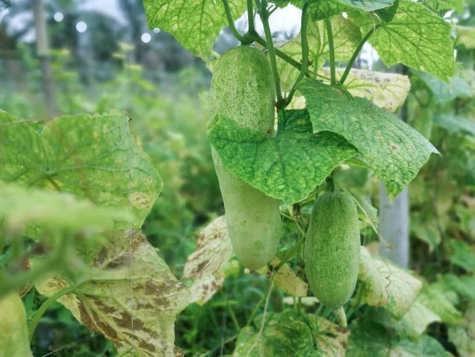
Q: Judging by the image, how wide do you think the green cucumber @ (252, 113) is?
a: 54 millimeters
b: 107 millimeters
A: a
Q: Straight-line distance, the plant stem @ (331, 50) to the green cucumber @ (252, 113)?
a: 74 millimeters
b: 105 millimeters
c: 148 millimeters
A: b
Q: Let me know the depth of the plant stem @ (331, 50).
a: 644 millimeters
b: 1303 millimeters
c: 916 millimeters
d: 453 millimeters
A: a
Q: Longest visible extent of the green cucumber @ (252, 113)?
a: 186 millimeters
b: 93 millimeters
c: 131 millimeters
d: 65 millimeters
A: a
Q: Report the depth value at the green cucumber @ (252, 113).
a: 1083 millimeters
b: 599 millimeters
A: b
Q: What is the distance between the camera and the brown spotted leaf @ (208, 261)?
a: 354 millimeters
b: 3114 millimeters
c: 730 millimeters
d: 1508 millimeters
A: c
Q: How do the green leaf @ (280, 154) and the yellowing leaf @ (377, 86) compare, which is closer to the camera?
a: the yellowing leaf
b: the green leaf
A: b
